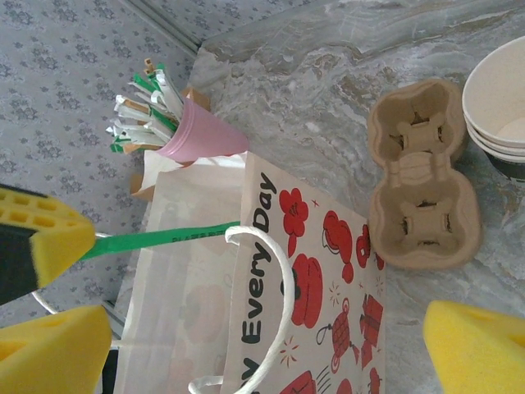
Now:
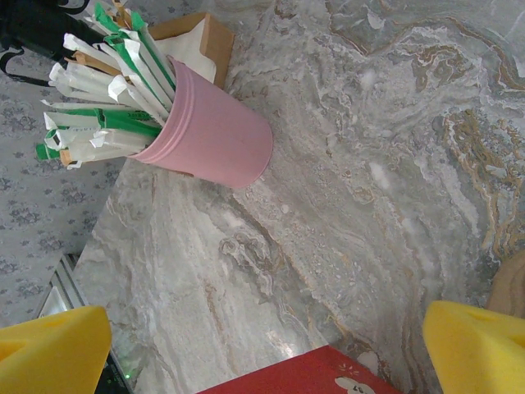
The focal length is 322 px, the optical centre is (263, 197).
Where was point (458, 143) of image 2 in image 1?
[345, 92]
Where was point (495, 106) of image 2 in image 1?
[355, 69]
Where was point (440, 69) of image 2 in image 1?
[326, 65]
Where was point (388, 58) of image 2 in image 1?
[299, 72]
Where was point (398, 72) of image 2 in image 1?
[306, 75]
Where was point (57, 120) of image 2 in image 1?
[120, 129]
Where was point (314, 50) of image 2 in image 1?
[259, 85]
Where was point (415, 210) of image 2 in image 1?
[336, 133]
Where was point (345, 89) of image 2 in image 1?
[282, 95]
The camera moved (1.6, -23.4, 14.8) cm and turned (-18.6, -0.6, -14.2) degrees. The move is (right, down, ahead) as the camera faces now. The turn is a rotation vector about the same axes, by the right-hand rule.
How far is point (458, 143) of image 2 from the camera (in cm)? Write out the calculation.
In image 1: (345, 92)
Lens distortion: small
With the camera's turn undone = (345, 92) rotated by (18.6, 0.6, 14.2) degrees = (405, -12)
Parallax in y = -12 - 143 = -155 px
Pixels from centre = -12 - 197 = -209 px
Depth = (focal length * move down - pixels from centre * move ahead) / parallax = (322 * (-23.4) - (-209) * 14.8) / (-155) = (-7534.8 - (-3093.2)) / (-155) = -4441.6 / (-155) = 28.7 cm
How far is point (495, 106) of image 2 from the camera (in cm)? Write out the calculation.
In image 1: (355, 69)
Lens distortion: small
With the camera's turn undone = (355, 69) rotated by (18.6, 0.6, 14.2) degrees = (427, -39)
Parallax in y = -39 - 106 = -145 px
Pixels from centre = -39 - 197 = -236 px
Depth = (focal length * move down - pixels from centre * move ahead) / parallax = (322 * (-23.4) - (-236) * 14.8) / (-145) = (-7534.8 - (-3492.8)) / (-145) = -4042 / (-145) = 27.9 cm
